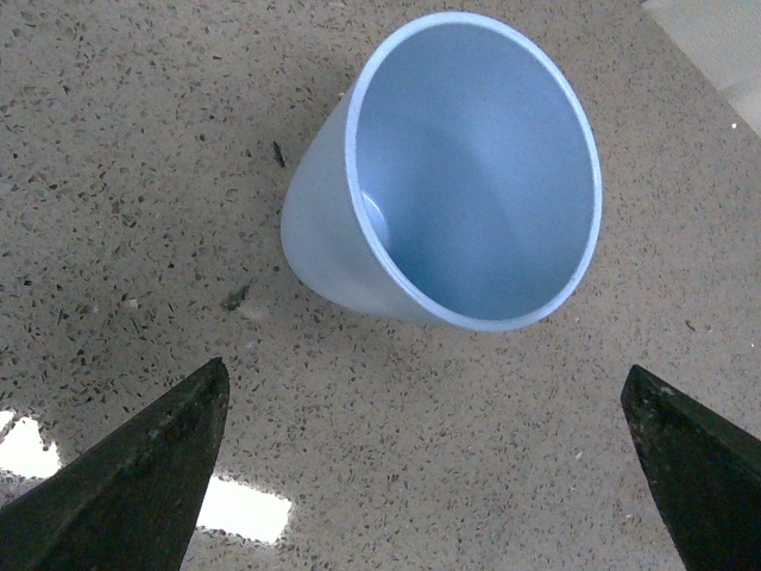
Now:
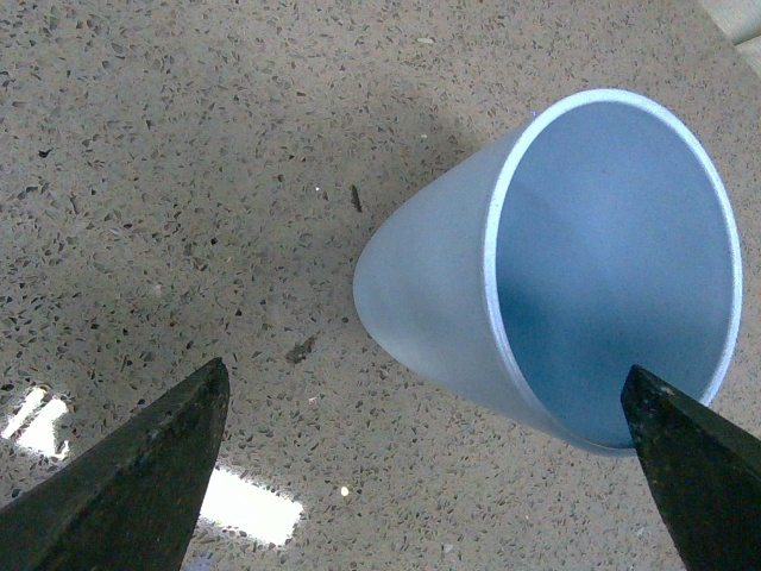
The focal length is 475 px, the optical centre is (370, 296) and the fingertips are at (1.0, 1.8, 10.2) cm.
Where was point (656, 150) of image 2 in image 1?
[522, 74]
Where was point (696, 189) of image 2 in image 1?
[559, 107]
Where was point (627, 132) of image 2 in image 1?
[493, 58]
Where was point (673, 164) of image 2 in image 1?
[538, 87]
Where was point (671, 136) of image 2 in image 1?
[529, 58]
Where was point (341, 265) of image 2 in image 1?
[269, 218]
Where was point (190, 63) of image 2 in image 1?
[103, 30]
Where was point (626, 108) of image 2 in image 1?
[481, 31]
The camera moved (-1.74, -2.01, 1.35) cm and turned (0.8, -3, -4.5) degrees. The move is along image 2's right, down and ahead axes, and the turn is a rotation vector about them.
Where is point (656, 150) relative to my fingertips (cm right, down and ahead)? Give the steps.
Same point in image 1: (522, 74)
Lens distortion: small
Corrected for the turn = (522, 74) rotated by (-0.8, 3, 4.5) degrees = (566, 92)
Parallax in x = 566 − 656 = -90 px
Pixels from centre = 566 − 370 = 196 px
Depth = (focal length × move right − pixels from centre × move ahead) ÷ parallax = (475 × (-1.74) − 196 × 1.35) ÷ (-90) = (-826.5 − 264.6) ÷ (-90) = -1091.1 ÷ (-90) = 12.1 cm
Right of the camera ≈ 7.5 cm
Down from the camera ≈ -3.8 cm
From the fingertips = (right, down, depth) − fingertips = (7.5, -3.8, 12.1) − (1.0, 1.8, 10.2) = (6.5, -5.6, 1.9) cm
Would closing now pinch that exact spot? no
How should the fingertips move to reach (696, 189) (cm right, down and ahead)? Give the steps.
Same point in image 1: (559, 107)
Lens distortion: small
Corrected for the turn = (559, 107) rotated by (-0.8, 3, 4.5) degrees = (602, 127)
Parallax in x = 602 − 696 = -94 px
Pixels from centre = 602 − 370 = 232 px
Depth = (focal length × move right − pixels from centre × move ahead) ÷ parallax = (475 × (-1.74) − 232 × 1.35) ÷ (-94) = (-826.5 − 313.2) ÷ (-94) = -1139.7 ÷ (-94) = 12.1 cm
Right of the camera ≈ 8.5 cm
Down from the camera ≈ -2.8 cm
From the fingertips = (right, down, depth) − fingertips = (8.5, -2.8, 12.1) − (1.0, 1.8, 10.2) = (7.5, -4.6, 1.9) cm
Would closing now pinch that exact spot? no
